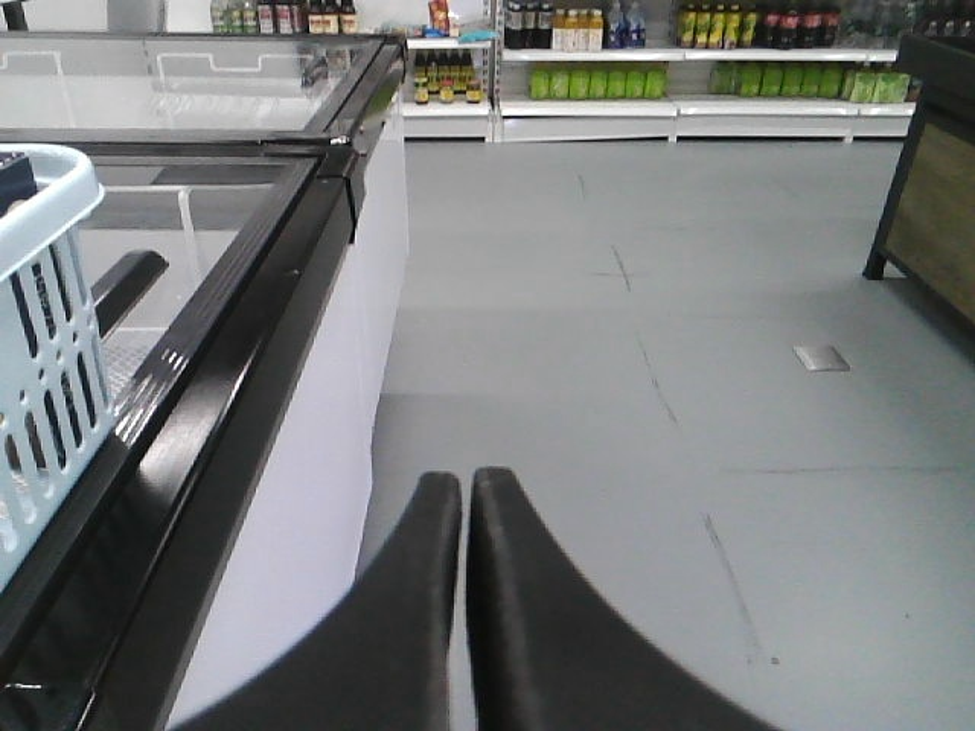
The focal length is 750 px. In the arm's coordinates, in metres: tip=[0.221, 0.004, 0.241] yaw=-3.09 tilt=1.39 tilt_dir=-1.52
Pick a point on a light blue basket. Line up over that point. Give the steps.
Light blue basket: pixel (55, 410)
Spot straight below the gripper: (470, 519)
Error right in the image ~ -0.186 m
Error up in the image ~ 0.197 m
Image right, in the arm's axes = (cos(yaw), sin(yaw)) = (cos(-3.09), sin(-3.09)) = (-0.999, -0.052)
Image up, in the arm's axes = (-sin(yaw), cos(yaw)) = (0.052, -0.999)
Move = error right * image right + error up * image up = -0.186 * (-0.999, -0.052) + 0.197 * (0.052, -0.999) = (0.196, -0.187) m
Target = tip + move = (0.221, 0.004) + (0.196, -0.187) = (0.417, -0.183) m
Distance to move = sqrt(0.196**2 + (-0.187)**2) = 0.271 m
Lined up already (within 0.02 m)? 0.271 >= 0.02, so no
